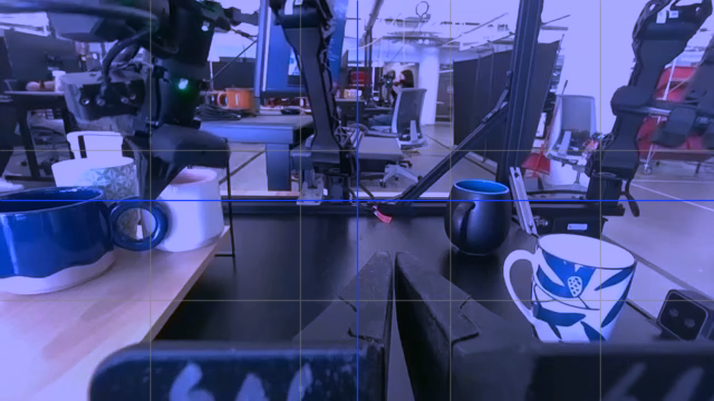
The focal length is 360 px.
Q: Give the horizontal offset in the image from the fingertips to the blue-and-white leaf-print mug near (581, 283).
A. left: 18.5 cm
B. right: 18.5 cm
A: B.
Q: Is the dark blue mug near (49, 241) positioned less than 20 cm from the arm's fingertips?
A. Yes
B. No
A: B.
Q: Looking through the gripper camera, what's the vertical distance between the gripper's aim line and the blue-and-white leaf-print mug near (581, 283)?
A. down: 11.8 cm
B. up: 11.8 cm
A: A.
